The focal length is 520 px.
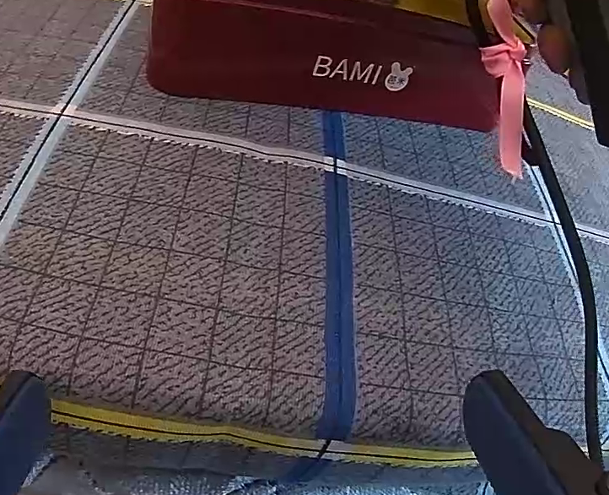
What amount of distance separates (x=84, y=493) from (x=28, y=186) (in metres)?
0.108

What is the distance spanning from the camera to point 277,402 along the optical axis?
0.126 m

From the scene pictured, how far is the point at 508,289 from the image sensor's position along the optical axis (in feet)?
0.582

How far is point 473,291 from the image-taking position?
172 millimetres

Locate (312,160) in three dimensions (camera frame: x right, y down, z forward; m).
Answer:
(0.003, -0.032, 0.192)

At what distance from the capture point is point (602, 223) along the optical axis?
22.8 centimetres

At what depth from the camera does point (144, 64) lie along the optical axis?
206mm

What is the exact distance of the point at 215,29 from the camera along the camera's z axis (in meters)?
0.178

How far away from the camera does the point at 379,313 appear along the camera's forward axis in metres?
0.155

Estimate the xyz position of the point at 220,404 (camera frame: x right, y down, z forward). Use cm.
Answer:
(-2.0, 3.8, 12.2)

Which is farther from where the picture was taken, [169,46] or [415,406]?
[169,46]

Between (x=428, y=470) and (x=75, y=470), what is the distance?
11.5cm

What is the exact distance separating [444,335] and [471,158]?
0.102m

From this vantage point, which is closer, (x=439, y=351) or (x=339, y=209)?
(x=439, y=351)

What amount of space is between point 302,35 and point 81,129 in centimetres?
9.0

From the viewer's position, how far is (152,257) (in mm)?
144

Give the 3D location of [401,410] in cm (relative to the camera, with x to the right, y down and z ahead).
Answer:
(2.6, 4.4, 13.4)

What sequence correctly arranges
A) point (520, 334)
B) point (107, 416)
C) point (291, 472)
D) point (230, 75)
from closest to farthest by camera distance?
1. point (107, 416)
2. point (291, 472)
3. point (520, 334)
4. point (230, 75)

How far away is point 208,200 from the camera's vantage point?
16.5cm

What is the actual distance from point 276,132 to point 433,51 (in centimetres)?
7.5

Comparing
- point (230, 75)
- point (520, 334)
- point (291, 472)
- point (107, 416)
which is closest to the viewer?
point (107, 416)

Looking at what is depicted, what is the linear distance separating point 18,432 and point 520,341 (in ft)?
0.490
